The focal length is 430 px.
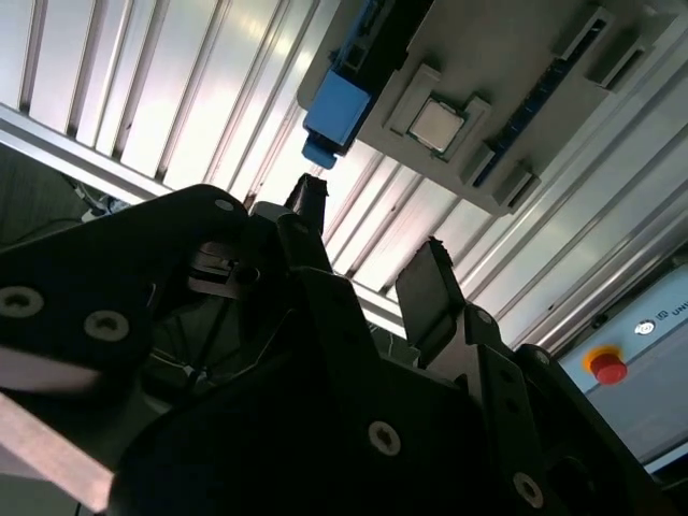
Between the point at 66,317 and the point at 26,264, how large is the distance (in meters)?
0.013

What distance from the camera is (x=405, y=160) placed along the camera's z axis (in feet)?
1.170

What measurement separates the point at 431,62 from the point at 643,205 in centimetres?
23.1

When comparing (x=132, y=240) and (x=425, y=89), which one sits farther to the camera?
(x=425, y=89)

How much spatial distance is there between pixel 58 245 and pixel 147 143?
1.096 ft

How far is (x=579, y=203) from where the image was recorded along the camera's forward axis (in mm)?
376

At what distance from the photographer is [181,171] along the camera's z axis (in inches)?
15.04

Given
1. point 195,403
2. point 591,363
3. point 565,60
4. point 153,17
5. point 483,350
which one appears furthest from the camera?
point 591,363

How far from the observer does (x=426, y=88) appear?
0.319 metres

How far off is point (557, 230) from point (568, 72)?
149 millimetres

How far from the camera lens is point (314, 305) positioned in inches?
3.29

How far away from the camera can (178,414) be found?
0.062 metres

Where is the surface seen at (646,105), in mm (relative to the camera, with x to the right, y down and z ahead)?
(239, -118, 331)

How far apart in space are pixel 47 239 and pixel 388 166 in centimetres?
31.9

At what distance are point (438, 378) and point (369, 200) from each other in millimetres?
305

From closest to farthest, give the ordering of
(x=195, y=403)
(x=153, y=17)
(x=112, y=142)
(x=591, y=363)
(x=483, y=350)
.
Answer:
(x=195, y=403) < (x=483, y=350) < (x=153, y=17) < (x=112, y=142) < (x=591, y=363)

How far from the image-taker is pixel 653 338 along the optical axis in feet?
1.313

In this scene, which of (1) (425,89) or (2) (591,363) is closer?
(1) (425,89)

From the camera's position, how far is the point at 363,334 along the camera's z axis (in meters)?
0.082

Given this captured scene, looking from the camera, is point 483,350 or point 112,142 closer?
point 483,350

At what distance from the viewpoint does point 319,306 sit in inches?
3.30

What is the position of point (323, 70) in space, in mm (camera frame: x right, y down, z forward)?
(-14, -142, 324)

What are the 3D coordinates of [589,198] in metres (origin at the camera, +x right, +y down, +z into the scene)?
(0.218, -0.051, 0.373)
